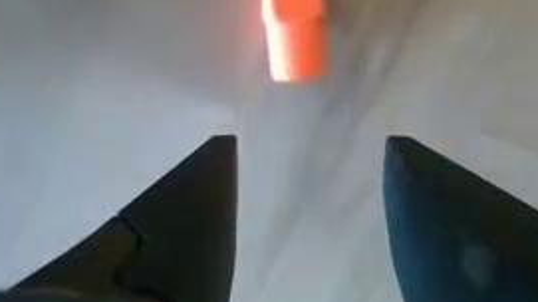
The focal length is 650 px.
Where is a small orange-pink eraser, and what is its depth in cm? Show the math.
Pixel: (294, 4)
Edges: (261, 8), (326, 5)
Span in pixels = √((326 − 261)² + (8 − 5)²) = 65 px
True span ≈ 1.1 cm
Depth = focal length × true span / span in pixels = 650 × 1.1 / 65 = 11.0 cm
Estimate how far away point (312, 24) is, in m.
0.105
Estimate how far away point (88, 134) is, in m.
0.120
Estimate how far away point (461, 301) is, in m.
0.075
